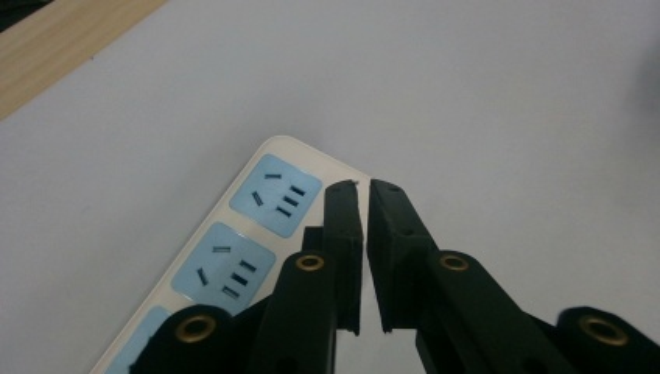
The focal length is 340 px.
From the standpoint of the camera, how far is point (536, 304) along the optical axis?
0.584 feet

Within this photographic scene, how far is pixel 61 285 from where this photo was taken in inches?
6.58

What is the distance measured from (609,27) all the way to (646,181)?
0.143 metres

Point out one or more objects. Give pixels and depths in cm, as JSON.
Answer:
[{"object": "end socket", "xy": [276, 194], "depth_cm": 16.3}]

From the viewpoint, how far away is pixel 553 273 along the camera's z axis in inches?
7.31

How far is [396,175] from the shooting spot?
0.674 feet

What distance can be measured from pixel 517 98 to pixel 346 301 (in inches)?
8.83

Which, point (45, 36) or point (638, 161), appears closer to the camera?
point (638, 161)

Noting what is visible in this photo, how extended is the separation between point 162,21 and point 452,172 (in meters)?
0.232

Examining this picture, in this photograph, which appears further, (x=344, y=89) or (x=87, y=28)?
(x=87, y=28)

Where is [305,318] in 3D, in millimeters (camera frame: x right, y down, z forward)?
(-4, 21, 55)

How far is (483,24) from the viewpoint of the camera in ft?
0.876

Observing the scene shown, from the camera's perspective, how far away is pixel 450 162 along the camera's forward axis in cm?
21.1

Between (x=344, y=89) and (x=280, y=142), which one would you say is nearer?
(x=280, y=142)

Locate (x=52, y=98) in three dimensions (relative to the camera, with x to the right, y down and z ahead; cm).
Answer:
(-17.7, -5.6, 21.3)

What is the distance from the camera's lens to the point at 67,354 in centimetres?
15.5

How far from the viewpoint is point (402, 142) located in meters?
0.215
